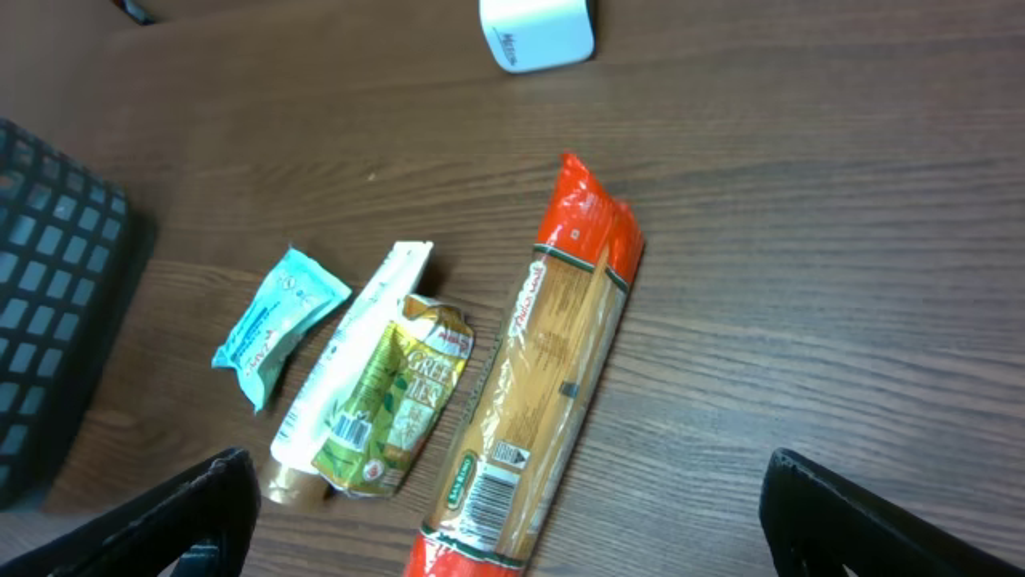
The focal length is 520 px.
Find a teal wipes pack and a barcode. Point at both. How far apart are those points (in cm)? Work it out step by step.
Teal wipes pack: at (300, 294), depth ~ 43.6 cm
Barcode: at (492, 491), depth ~ 29.2 cm
Offset in the image plane ~ 19.8 cm
Depth offset = 43.6 - 29.2 = 14.4 cm
Straight-line distance = sqrt(offset in the image plane**2 + depth offset**2) = sqrt(19.8**2 + 14.4**2) = 24.5 cm
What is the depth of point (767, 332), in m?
0.315
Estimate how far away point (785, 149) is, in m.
0.350
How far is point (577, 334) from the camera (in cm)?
31.9
